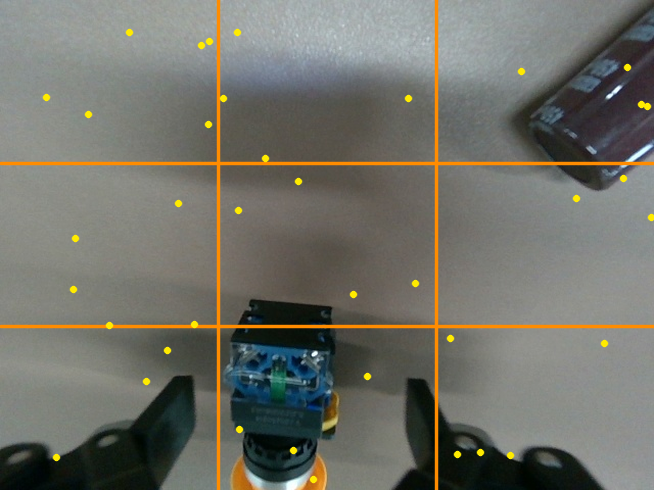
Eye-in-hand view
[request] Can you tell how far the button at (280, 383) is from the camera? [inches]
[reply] 5.3 in.
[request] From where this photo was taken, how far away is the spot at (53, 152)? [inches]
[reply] 5.2 in.
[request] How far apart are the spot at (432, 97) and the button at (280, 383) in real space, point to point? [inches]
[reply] 4.2 in.
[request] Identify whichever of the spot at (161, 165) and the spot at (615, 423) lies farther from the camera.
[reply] The spot at (615, 423).
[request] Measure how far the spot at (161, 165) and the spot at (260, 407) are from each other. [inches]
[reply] 3.5 in.
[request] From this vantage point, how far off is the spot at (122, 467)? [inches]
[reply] 3.9 in.
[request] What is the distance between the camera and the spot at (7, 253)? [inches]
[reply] 5.8 in.
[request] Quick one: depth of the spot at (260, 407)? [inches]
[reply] 5.4 in.
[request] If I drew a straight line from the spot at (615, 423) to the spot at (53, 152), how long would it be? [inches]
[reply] 9.7 in.
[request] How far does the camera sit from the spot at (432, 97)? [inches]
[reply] 4.9 in.
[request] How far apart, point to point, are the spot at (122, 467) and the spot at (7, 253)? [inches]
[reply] 4.0 in.
